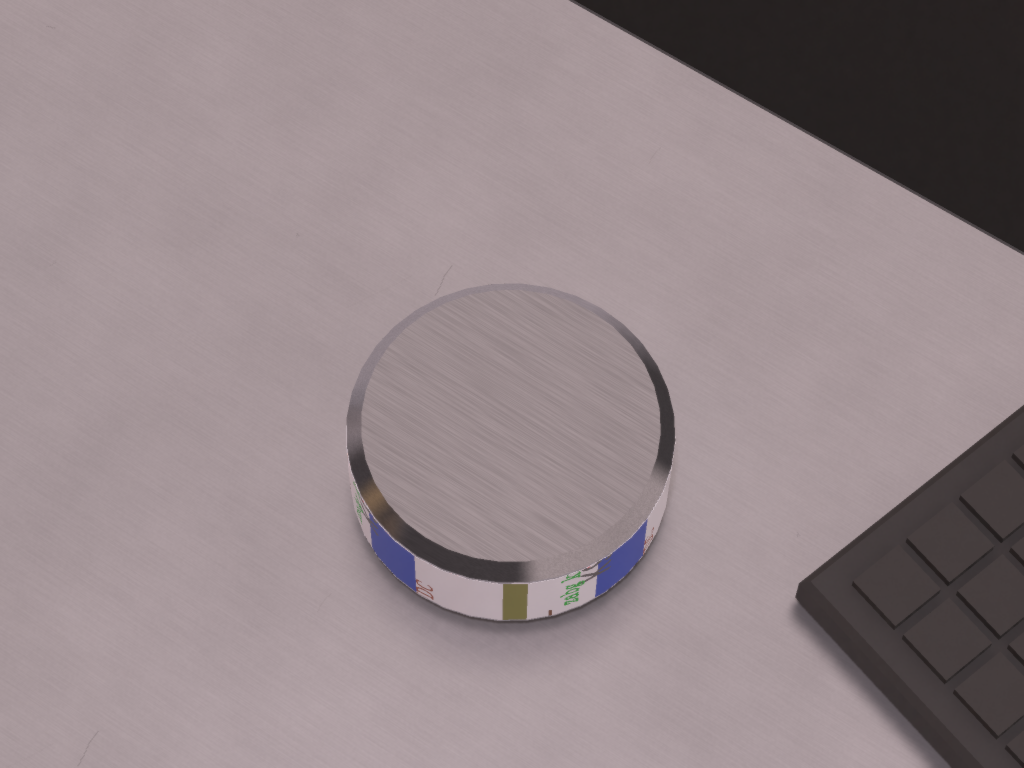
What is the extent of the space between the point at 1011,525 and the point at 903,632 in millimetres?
41

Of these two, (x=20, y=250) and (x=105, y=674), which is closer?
(x=105, y=674)

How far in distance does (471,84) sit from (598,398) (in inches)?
4.94

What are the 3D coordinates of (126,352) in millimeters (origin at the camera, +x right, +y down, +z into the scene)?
(-105, -9, 788)

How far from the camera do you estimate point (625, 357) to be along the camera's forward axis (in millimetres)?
750

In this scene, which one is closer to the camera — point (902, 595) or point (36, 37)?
point (902, 595)

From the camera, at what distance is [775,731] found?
0.743 m

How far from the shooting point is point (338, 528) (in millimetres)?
766

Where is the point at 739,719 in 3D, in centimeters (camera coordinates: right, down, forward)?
(5.9, 8.6, 74.4)

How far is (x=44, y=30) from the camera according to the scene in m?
0.832

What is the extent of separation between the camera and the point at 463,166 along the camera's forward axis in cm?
81.4

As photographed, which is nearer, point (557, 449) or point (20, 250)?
point (557, 449)

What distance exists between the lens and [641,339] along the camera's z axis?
79.1 centimetres

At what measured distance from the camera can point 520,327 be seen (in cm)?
75.3

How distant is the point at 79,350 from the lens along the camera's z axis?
0.788 metres

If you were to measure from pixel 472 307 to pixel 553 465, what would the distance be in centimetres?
5.0

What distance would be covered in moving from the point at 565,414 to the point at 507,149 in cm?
10.6

